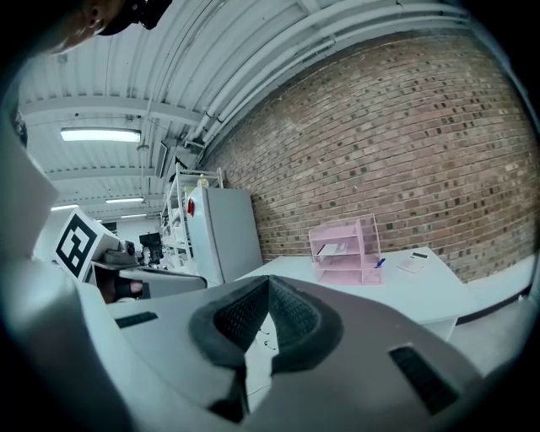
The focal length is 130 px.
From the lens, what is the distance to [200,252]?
106.4 cm

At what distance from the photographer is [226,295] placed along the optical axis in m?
0.068

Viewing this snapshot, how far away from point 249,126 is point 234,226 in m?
1.205

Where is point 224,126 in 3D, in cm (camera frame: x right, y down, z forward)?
(-68.4, -129.8, 161.3)

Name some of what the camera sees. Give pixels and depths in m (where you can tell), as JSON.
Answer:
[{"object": "organizer", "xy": [342, 250], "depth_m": 0.534}, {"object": "notebook", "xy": [413, 261]}]

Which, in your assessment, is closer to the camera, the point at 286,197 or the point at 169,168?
the point at 286,197

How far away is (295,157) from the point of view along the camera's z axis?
1.036 m

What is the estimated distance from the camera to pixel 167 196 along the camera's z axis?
1.823m

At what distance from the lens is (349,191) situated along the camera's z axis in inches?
31.41

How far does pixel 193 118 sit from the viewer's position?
1.368 m

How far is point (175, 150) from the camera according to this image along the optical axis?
1721 millimetres

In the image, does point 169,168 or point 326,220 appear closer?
point 326,220

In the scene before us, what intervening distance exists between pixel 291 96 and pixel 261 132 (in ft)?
1.595

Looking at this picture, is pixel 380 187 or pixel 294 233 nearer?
pixel 380 187

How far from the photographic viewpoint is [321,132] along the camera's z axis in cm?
86.9

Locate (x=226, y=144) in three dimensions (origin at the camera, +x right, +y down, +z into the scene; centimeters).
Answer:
(-64.2, -102.8, 169.0)

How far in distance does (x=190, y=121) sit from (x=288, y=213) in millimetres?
1821

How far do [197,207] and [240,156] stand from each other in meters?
0.882
